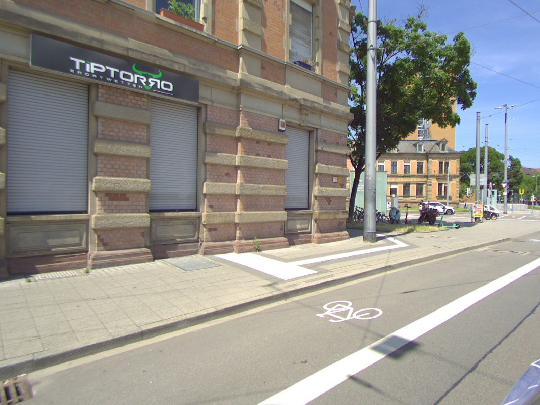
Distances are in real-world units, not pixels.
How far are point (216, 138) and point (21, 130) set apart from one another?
12.1 ft

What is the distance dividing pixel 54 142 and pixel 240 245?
4.29 meters

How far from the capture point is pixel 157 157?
723 centimetres

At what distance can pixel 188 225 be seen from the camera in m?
7.58

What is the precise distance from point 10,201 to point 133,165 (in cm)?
204

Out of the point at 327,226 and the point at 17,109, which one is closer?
the point at 17,109

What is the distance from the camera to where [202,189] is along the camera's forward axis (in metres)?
7.75

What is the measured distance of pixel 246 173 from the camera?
834 cm

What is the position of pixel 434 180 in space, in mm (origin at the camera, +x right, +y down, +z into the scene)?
(32554, -4201, 66142)

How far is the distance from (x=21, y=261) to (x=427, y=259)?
8.69 metres

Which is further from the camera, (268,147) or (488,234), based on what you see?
(488,234)

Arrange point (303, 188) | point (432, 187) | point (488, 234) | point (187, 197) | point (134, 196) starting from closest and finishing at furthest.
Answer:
point (134, 196)
point (187, 197)
point (303, 188)
point (488, 234)
point (432, 187)

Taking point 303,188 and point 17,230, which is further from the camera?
point 303,188

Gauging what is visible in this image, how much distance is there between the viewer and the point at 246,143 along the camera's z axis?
27.3ft

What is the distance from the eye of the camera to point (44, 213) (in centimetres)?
594

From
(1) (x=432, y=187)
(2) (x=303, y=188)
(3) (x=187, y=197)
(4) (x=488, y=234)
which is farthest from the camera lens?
(1) (x=432, y=187)

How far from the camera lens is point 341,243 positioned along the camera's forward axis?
992cm

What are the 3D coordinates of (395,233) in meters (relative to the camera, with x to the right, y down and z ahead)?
(5.30, 1.26, 14.11)

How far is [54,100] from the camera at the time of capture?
600cm

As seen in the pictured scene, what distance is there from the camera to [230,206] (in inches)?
324

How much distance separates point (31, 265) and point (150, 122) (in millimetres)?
3297

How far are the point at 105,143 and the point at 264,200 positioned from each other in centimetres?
395

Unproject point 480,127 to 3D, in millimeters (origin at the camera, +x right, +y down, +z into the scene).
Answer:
(14520, -4949, 22888)
